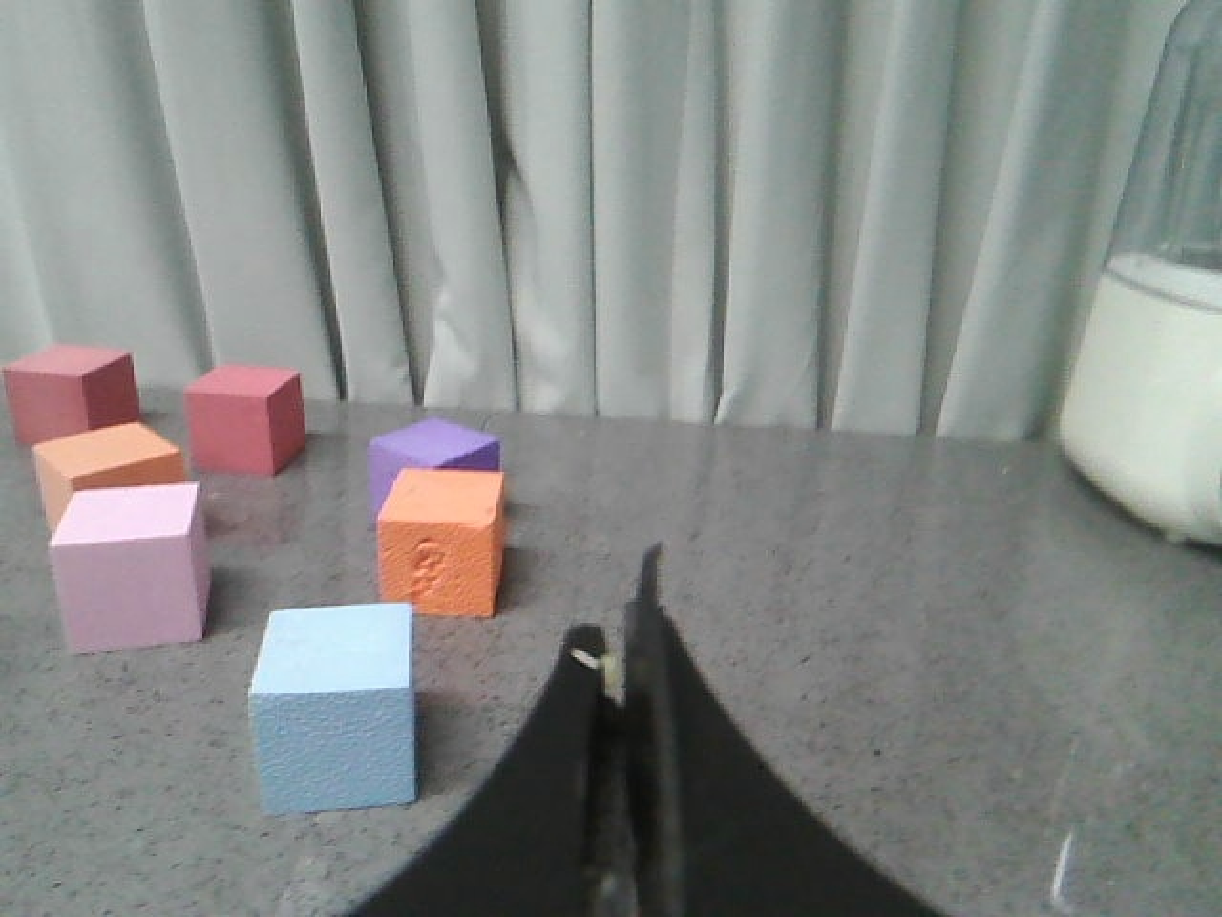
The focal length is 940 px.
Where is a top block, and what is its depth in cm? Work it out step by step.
Location: (243, 409)
Edge pixels: (188, 420), (304, 420)
Apparent size = 304 - 188 = 116 px
Real size ≈ 7.9 cm
Depth = focal length · real size / apparent size = 940 · 7.9 / 116 = 64.0 cm
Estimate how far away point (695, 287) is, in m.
0.780
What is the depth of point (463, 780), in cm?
40.2
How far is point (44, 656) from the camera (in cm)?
46.5
